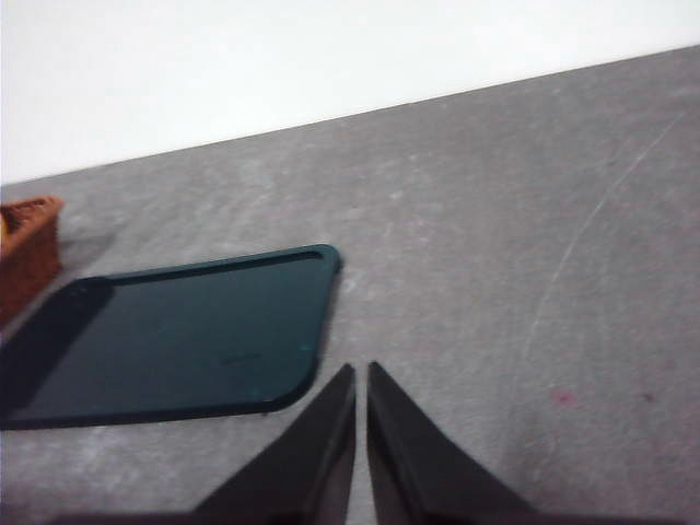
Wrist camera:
Question: distance left right from fingers to the wicker basket near (30, 263)? Reply in plain English.
Answer: Probably 29.8 centimeters left.

Question: Question for the scene: gripper goes 20 centimeters ahead in its facing direction — is the wicker basket near (30, 263) still beyond it?
Answer: yes

